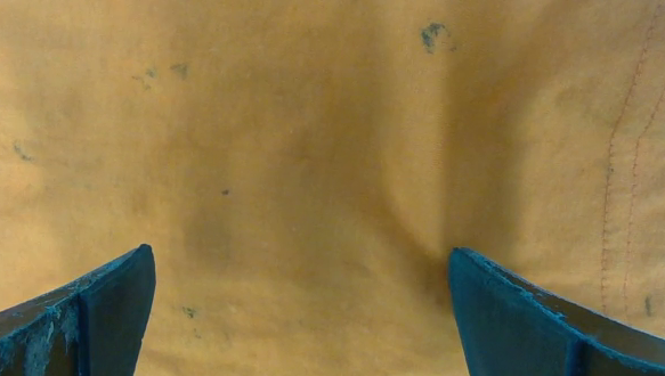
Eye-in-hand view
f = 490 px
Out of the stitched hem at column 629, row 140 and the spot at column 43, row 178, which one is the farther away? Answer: the spot at column 43, row 178
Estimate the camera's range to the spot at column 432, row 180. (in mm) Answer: 147 millimeters
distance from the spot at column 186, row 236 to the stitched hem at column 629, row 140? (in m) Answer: 0.13 meters
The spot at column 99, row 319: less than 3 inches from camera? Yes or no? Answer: no
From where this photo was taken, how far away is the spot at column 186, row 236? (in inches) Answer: 6 inches
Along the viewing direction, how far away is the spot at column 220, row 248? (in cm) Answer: 16 centimeters
